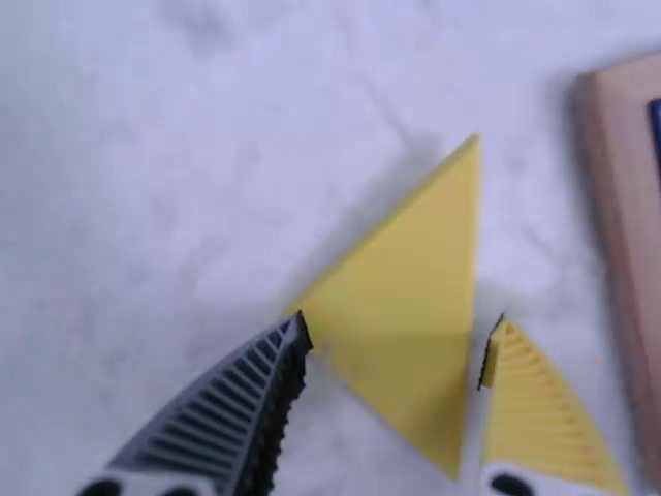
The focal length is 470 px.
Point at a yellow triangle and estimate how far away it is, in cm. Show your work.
Location: (388, 312)
Opposite edges: (303, 295), (472, 308)
Size in the image = sqrt((472 - 303)^2 + (308 - 295)^2) = 169 px
Actual size: about 4.2 cm
Distance = focal length * actual size / size in the image = 470 * 4.2 / 169 = 11.7 cm
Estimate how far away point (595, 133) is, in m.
0.106
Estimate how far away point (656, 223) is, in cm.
11.4
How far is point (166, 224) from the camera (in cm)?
11.9
